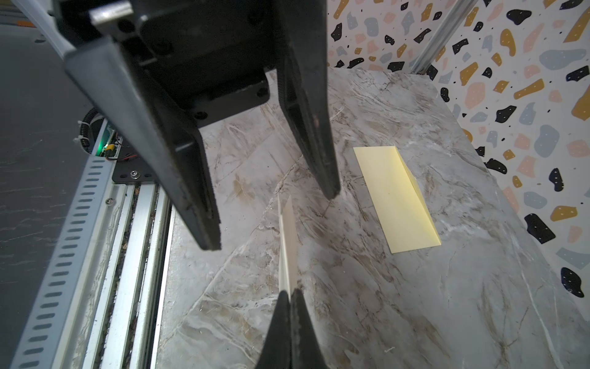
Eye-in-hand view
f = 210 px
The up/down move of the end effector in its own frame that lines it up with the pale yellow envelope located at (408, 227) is 16.3cm down.
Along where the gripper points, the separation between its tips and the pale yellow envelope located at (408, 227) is 25.4cm.
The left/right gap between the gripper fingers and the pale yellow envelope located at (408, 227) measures 23.0cm to the right.
